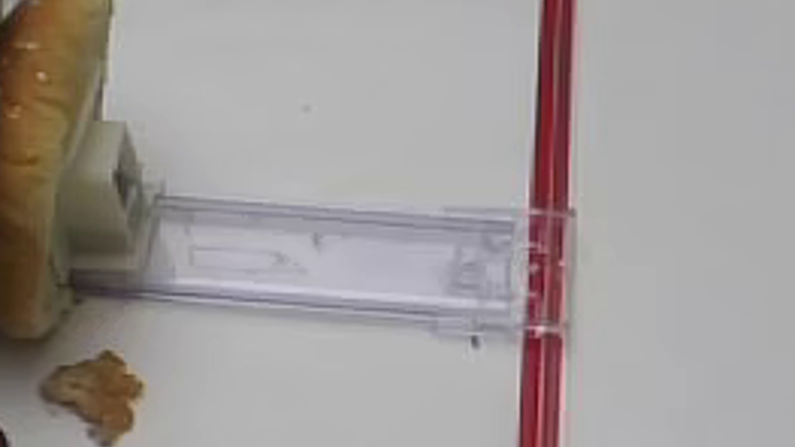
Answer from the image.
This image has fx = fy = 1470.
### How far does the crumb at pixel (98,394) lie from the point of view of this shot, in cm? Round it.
37 cm

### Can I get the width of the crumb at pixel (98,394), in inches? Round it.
1 in

